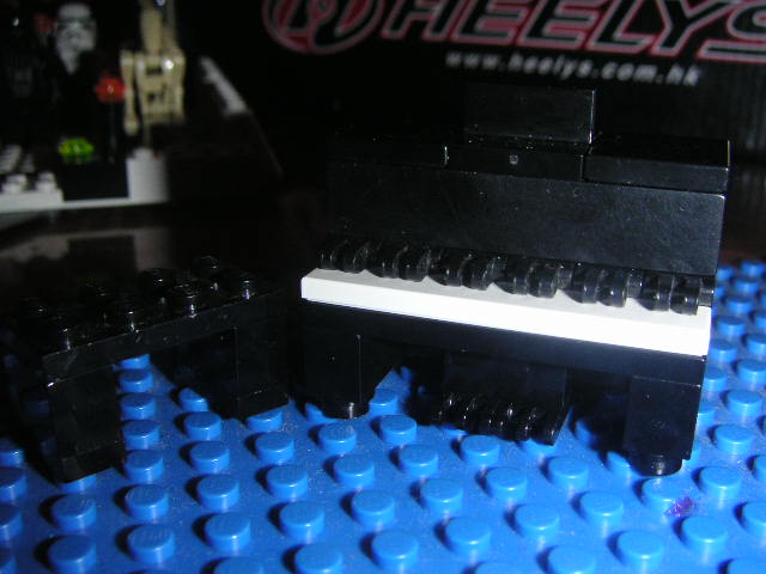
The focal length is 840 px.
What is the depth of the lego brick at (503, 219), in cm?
10.5
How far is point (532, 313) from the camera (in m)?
0.100
